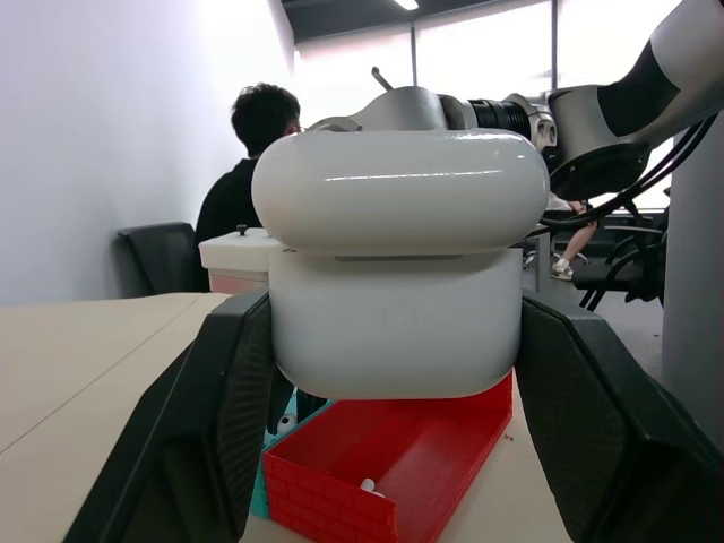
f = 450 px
Prompt: Locate a white case with one point.
Response: <398, 265>

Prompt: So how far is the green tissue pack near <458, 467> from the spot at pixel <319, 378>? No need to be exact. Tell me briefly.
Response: I can't see the green tissue pack here.

